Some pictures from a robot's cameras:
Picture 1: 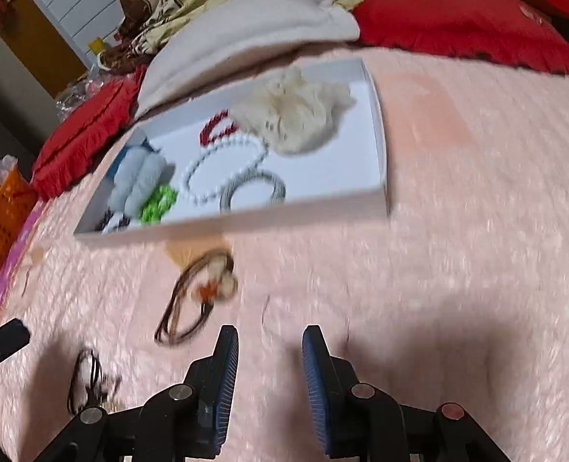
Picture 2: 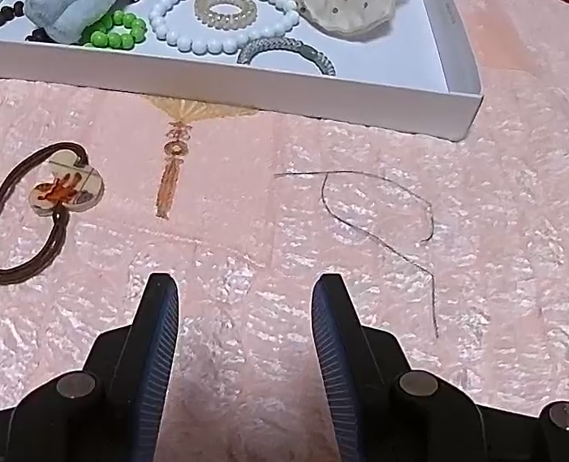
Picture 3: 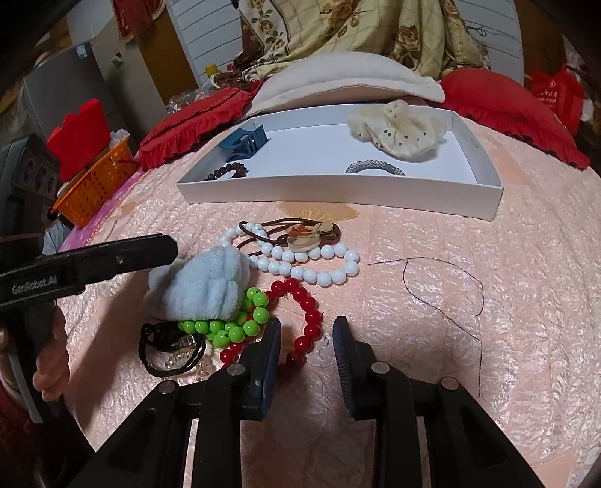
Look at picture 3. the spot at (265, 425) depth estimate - 101 mm.
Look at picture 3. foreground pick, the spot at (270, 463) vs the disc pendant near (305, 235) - The spot at (270, 463).
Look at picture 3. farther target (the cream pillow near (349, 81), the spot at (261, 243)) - The cream pillow near (349, 81).
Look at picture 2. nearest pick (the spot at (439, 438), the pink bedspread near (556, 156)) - The spot at (439, 438).
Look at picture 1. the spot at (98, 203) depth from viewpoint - 334 mm.
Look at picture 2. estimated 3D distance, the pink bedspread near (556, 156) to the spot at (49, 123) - 305 mm.
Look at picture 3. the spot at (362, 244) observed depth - 160 mm.
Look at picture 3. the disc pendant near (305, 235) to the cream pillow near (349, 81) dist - 362 mm.
